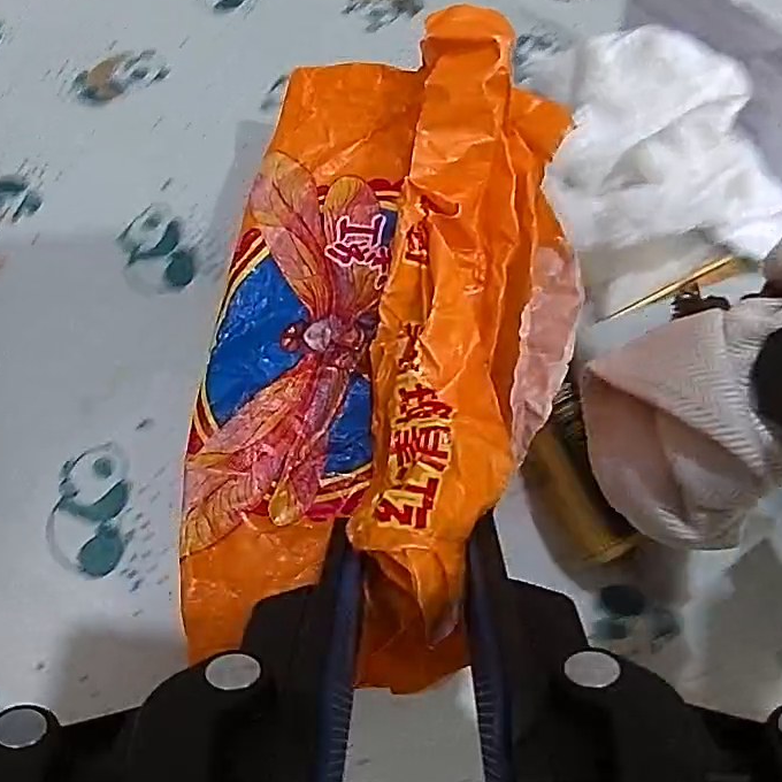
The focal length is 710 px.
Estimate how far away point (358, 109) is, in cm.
16.0
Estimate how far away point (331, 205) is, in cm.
15.0
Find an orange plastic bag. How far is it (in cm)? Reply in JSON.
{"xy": [392, 345], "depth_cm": 12.6}
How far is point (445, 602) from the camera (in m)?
0.109
